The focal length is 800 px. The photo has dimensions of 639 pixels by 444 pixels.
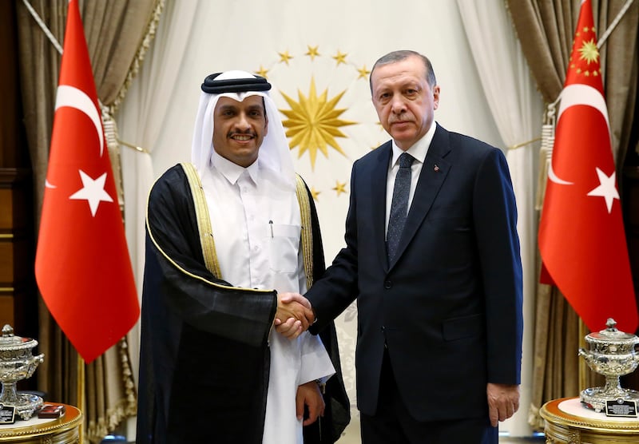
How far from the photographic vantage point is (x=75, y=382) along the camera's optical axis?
4.75 metres

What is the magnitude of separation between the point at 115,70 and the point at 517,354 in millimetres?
3196

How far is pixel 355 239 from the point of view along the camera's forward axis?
9.17 feet

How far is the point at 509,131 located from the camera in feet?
15.8

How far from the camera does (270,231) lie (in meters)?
2.75

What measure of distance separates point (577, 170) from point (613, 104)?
606mm

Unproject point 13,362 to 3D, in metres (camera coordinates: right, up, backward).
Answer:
(-1.28, -0.59, -3.36)

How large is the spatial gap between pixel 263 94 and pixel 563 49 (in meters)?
2.59

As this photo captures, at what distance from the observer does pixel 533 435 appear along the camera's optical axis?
4.90 metres

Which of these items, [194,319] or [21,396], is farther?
[21,396]

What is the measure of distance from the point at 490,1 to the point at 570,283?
1787 millimetres

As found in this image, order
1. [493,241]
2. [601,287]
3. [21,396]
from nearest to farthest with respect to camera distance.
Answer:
[493,241]
[21,396]
[601,287]

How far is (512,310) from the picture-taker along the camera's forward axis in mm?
2404

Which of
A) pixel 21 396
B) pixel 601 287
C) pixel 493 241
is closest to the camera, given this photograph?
pixel 493 241

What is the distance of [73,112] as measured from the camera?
4.23m

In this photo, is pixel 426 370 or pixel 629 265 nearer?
pixel 426 370

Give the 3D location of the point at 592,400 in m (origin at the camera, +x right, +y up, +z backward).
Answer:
(1.16, -0.76, -3.42)

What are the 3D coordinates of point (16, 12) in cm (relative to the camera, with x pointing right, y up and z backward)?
(-175, 121, -463)

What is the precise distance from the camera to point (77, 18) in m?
4.31

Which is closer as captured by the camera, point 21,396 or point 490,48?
point 21,396

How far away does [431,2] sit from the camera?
16.1 ft

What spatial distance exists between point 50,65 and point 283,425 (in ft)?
9.55

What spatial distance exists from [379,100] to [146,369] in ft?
3.95
